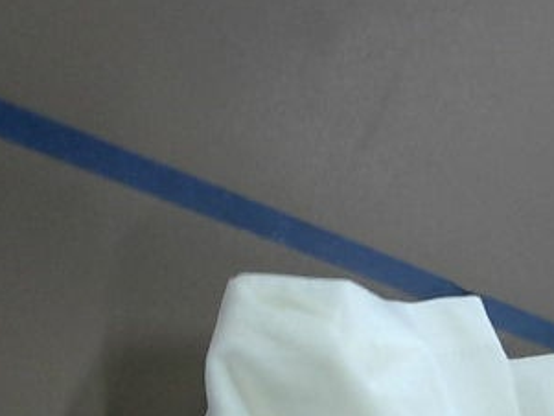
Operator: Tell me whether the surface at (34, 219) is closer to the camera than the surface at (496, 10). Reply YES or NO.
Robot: YES
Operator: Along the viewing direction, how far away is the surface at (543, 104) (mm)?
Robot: Roughly 311 millimetres.
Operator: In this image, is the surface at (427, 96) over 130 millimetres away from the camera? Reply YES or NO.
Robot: YES
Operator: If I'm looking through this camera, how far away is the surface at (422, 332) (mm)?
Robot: Looks like 253 millimetres.
